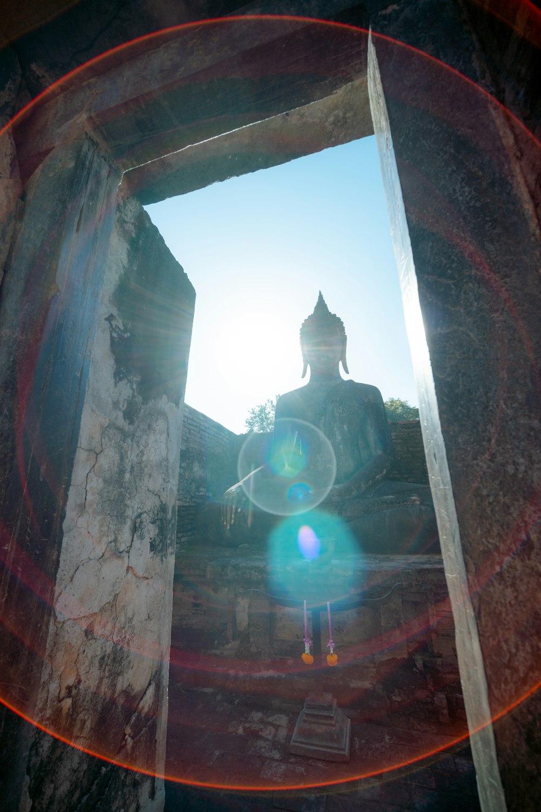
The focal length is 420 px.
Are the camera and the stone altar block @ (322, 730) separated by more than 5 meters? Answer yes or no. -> No.
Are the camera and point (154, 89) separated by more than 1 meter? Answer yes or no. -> Yes.
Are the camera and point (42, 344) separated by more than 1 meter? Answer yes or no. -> Yes.
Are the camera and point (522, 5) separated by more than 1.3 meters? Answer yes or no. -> Yes.
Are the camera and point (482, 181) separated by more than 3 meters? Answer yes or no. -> No.
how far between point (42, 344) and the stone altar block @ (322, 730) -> 333.7 centimeters.
